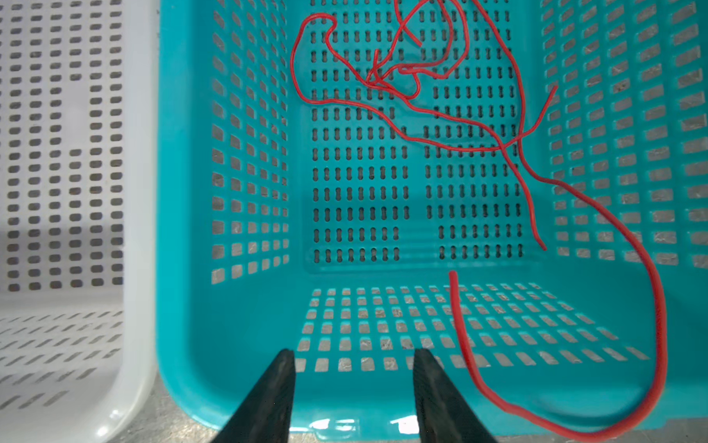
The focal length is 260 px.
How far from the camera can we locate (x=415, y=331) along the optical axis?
5.59 inches

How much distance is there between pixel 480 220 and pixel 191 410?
20.6 cm

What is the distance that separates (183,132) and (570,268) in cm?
24.4

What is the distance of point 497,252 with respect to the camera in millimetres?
211

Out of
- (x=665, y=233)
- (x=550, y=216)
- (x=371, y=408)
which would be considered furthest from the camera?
(x=550, y=216)

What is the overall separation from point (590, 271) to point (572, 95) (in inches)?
4.50

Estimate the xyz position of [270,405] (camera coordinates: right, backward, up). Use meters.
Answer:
(-0.021, -0.069, -0.044)

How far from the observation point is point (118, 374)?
0.344ft

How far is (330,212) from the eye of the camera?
0.21 m

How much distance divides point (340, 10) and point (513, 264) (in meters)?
0.24

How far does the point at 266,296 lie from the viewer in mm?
154

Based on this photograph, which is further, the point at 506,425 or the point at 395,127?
the point at 395,127

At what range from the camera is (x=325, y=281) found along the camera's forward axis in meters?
0.20

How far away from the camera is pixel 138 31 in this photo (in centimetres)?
10.7

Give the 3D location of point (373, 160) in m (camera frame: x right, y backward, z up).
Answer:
(0.016, -0.209, 0.046)

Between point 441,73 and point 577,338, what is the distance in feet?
0.62

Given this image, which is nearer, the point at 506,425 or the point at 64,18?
the point at 506,425

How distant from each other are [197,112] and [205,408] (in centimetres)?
11.1

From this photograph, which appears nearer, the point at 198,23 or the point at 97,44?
the point at 198,23

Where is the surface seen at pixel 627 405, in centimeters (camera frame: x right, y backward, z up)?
(10.7, -10.5, -6.7)

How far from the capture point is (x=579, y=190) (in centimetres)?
18.0

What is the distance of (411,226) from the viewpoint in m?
0.21

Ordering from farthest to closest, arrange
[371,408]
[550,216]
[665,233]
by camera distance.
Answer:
[550,216], [665,233], [371,408]
